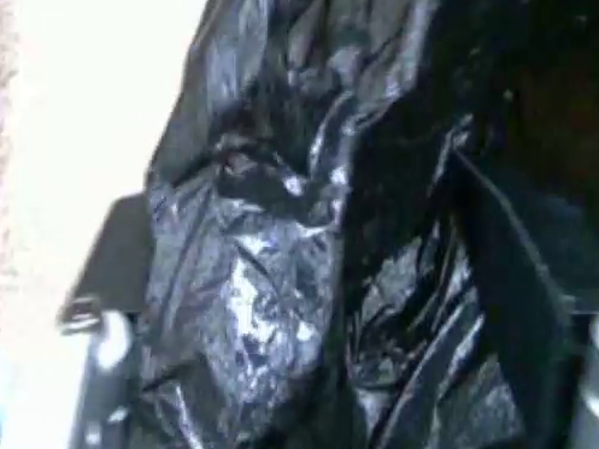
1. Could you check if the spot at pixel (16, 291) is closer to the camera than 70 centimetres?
Yes.
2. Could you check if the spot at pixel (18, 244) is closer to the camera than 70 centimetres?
Yes.
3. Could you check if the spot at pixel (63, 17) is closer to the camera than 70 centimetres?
Yes.
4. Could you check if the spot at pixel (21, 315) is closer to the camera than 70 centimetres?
Yes.
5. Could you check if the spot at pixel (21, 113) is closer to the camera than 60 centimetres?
Yes.
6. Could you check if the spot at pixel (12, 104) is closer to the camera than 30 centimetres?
No.
